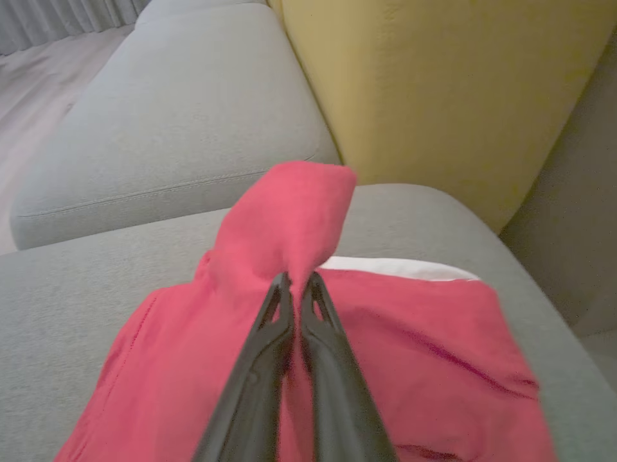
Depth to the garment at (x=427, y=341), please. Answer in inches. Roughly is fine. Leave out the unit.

7

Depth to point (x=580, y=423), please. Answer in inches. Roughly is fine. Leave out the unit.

8

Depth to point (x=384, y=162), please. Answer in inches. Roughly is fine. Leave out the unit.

18

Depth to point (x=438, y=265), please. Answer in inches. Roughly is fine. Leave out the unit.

10

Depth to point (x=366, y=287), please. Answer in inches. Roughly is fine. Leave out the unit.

9

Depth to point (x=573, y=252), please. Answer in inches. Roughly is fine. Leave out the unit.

20

